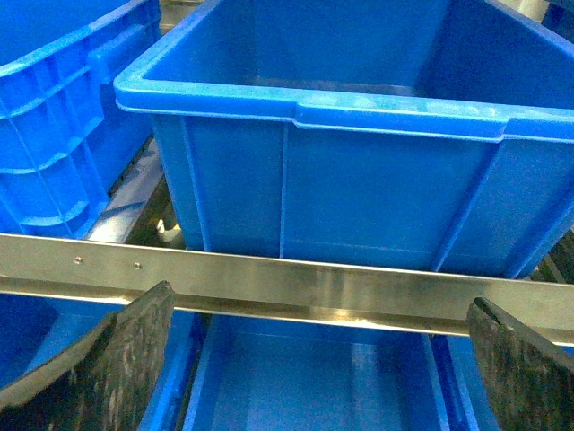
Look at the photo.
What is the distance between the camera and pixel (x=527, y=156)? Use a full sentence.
In camera coordinates, pixel (x=527, y=156) has a depth of 227 millimetres.
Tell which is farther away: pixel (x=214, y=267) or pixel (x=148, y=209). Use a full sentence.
Of the two, pixel (x=214, y=267) and pixel (x=148, y=209), the farther is pixel (x=148, y=209).
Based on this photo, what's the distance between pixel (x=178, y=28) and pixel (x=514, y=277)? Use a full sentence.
In the real scene, pixel (x=178, y=28) and pixel (x=514, y=277) are separated by 366 millimetres, point to point.
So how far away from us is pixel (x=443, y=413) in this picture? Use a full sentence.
The distance from the camera to pixel (x=443, y=413) is 609 millimetres.
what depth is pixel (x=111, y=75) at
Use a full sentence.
Pixel (x=111, y=75) has a depth from the camera of 335 millimetres.
